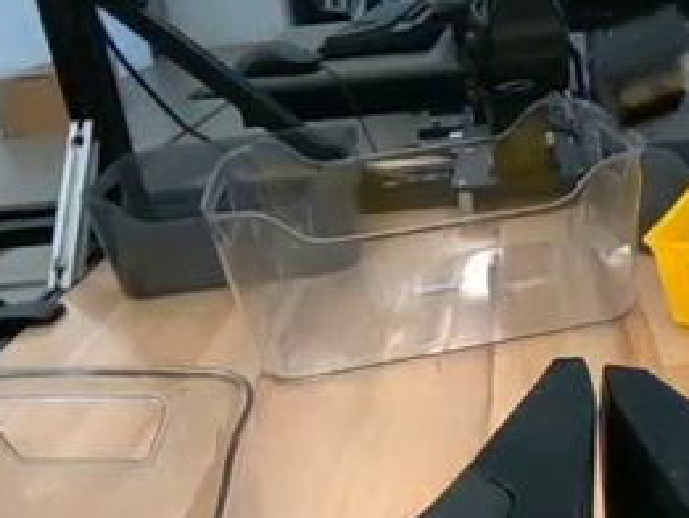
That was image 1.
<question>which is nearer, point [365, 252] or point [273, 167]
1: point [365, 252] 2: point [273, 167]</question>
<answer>1: point [365, 252]</answer>
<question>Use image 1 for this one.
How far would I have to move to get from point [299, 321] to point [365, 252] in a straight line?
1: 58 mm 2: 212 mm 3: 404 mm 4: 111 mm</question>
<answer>1: 58 mm</answer>
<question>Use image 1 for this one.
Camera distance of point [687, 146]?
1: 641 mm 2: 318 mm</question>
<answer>1: 641 mm</answer>
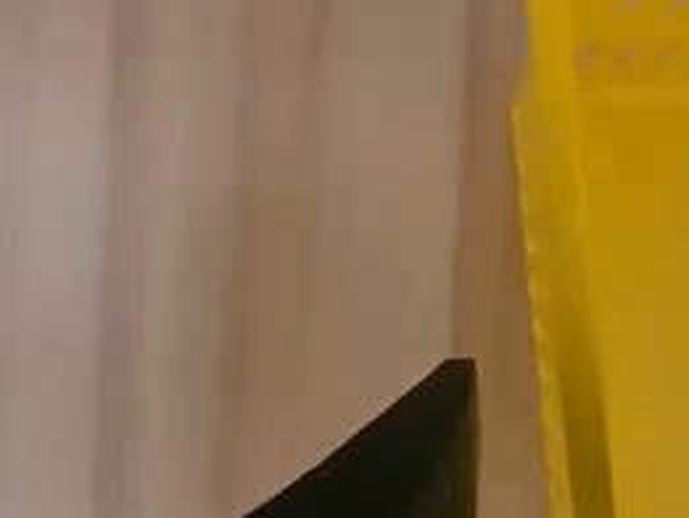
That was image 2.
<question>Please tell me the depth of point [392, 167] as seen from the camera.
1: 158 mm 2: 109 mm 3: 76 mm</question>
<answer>1: 158 mm</answer>
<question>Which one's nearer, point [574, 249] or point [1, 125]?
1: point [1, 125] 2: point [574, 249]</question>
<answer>2: point [574, 249]</answer>
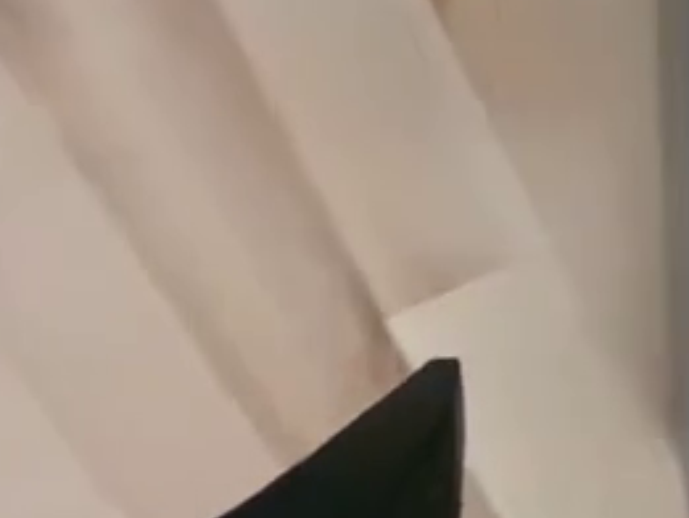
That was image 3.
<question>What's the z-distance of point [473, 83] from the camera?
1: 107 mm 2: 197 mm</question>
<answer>2: 197 mm</answer>
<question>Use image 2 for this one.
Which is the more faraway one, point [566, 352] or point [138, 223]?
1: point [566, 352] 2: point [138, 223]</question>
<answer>2: point [138, 223]</answer>
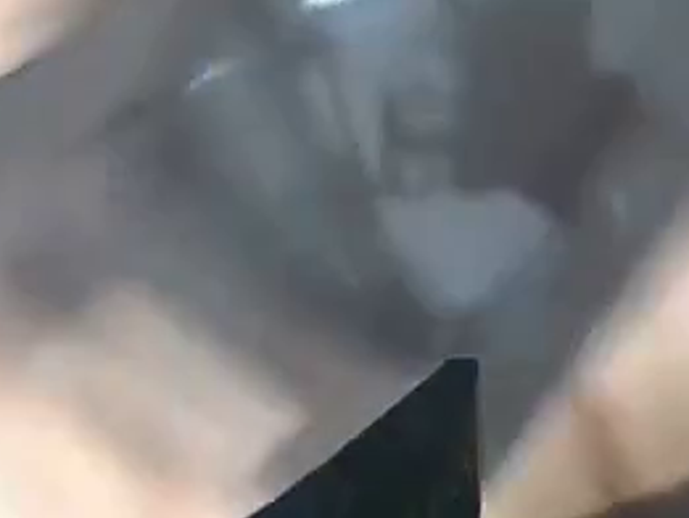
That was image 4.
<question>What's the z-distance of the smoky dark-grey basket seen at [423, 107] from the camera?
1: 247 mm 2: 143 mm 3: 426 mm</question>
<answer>1: 247 mm</answer>
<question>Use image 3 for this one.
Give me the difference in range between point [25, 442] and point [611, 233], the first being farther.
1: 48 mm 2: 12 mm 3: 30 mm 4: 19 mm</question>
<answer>1: 48 mm</answer>
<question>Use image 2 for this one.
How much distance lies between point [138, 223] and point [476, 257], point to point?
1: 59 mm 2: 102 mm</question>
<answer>1: 59 mm</answer>
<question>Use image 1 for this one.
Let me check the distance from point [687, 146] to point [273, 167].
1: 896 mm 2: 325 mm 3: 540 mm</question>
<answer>2: 325 mm</answer>
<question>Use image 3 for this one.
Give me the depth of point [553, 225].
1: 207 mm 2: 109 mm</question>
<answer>1: 207 mm</answer>
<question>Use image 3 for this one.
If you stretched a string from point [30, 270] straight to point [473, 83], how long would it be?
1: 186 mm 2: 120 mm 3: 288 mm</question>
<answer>2: 120 mm</answer>
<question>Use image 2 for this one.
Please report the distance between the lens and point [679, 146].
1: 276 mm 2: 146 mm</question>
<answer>2: 146 mm</answer>
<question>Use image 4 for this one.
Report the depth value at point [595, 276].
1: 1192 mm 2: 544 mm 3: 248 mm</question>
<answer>3: 248 mm</answer>
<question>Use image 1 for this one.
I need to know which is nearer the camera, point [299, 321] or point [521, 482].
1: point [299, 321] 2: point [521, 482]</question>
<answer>2: point [521, 482]</answer>
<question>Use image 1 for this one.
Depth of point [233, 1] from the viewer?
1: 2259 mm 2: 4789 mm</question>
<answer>2: 4789 mm</answer>
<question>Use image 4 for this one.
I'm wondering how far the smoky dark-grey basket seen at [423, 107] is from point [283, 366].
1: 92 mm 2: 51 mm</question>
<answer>1: 92 mm</answer>
